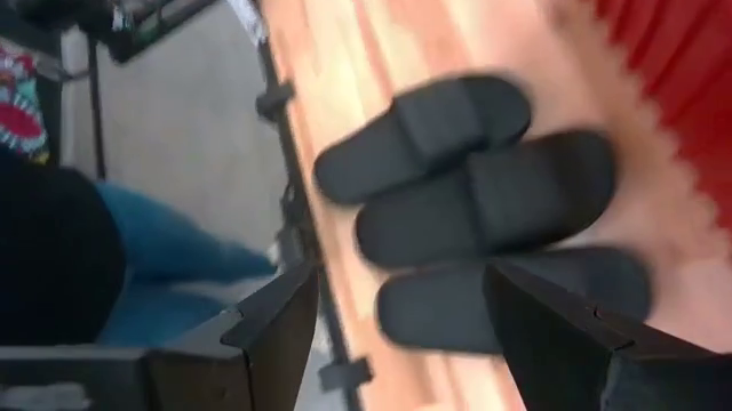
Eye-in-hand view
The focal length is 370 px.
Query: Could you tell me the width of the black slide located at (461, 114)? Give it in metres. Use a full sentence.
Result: A gripper closing on the black slide located at (461, 114) needs an opening of about 0.085 metres.
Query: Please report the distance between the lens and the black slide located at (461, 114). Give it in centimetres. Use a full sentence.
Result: From where the picture was taken, the black slide located at (461, 114) is about 35.6 centimetres away.
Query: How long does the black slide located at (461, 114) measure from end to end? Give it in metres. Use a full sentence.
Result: The actual length of the black slide located at (461, 114) is close to 0.231 metres.
